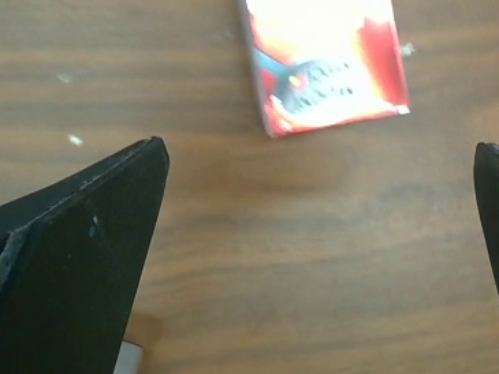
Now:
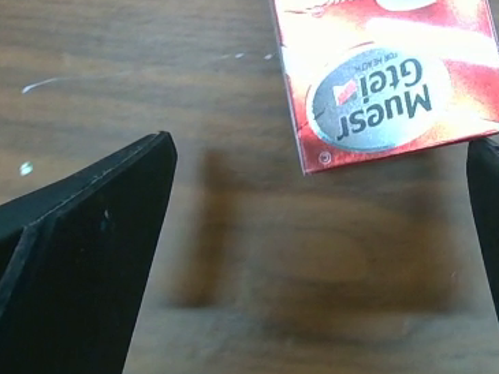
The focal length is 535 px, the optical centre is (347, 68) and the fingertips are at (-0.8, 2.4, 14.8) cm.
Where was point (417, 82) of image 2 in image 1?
[347, 79]
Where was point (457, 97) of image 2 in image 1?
[372, 88]
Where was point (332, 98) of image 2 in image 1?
[293, 87]
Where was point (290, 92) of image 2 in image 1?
[261, 79]
